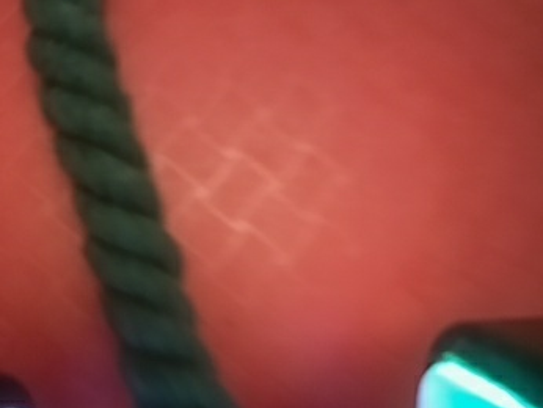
1. Could you estimate how far the point at (408, 38) is from the camera?
[a] 27 mm [b] 50 mm [c] 92 mm [d] 170 mm
c
2. Where along the depth axis is the point at (335, 393), counting from the camera?
[a] 80 mm [b] 55 mm
a
3. how far between the point at (109, 0) and the point at (421, 198)
[a] 61 mm [b] 20 mm [c] 35 mm [d] 11 mm
a
4. Checking: how far is the point at (421, 198) from my camera right now?
[a] 184 mm [b] 88 mm [c] 387 mm
b
